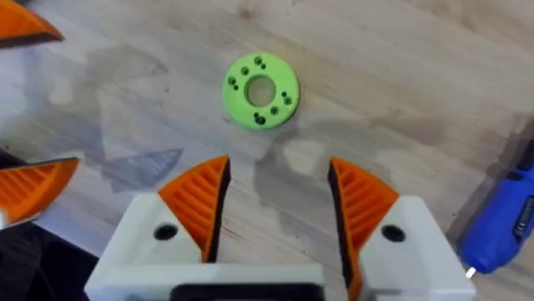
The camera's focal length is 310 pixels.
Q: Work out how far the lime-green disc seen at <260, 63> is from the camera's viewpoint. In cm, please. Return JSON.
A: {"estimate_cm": 36.4}
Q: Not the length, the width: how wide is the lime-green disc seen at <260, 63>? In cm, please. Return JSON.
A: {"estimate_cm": 8.9}
